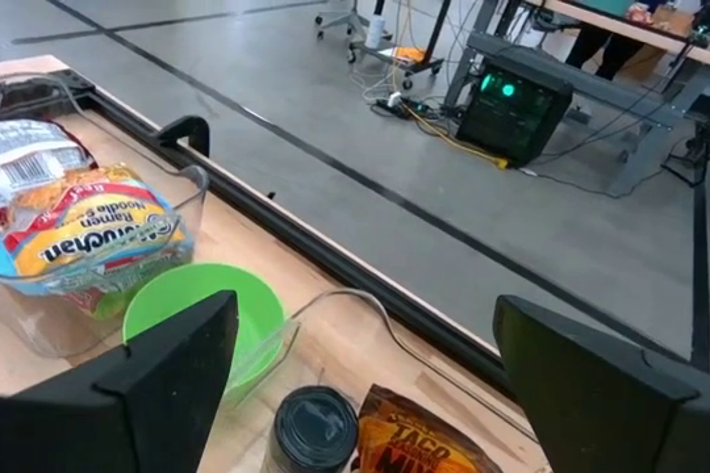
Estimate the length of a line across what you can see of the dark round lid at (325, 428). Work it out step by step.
True size ≈ 4.3 cm
Endpoints: (274, 428), (356, 428)
Apparent size = 356 - 274 = 82 px
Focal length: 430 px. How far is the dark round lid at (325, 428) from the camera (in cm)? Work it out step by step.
Distance = focal length * true size / apparent size = 430 * 4.3 / 82 = 22.5 cm
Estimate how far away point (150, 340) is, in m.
0.075
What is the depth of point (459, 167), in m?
2.563
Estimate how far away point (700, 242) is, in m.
2.483
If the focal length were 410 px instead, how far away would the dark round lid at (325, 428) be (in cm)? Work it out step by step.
Distance = focal length * true size / apparent size = 410 * 4.3 / 82 = 21.5 cm
